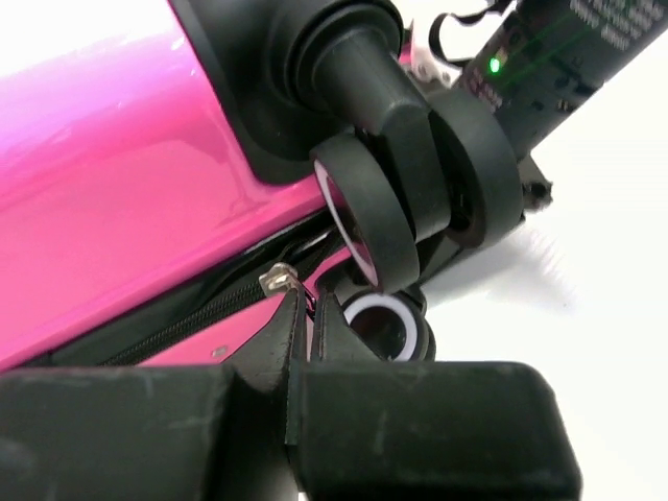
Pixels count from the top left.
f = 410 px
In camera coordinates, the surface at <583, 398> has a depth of 23.6 centimetres.
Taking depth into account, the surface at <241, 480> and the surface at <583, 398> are 25.2 centimetres apart.
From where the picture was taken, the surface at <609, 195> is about 29.1 centimetres away.
